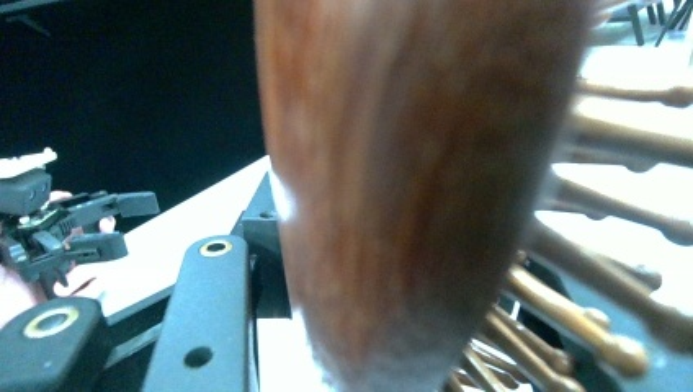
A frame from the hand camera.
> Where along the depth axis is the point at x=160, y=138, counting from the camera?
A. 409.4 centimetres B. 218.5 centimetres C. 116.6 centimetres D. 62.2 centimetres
C.
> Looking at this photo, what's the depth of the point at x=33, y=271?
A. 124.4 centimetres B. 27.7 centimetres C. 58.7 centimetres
B.
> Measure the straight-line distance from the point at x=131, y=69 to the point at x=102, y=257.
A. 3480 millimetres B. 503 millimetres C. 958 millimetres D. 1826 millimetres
C.
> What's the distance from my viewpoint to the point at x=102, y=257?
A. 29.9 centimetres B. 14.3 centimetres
A.
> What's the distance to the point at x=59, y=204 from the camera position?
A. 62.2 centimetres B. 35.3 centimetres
B.
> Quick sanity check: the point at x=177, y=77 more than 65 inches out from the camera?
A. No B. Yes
A.
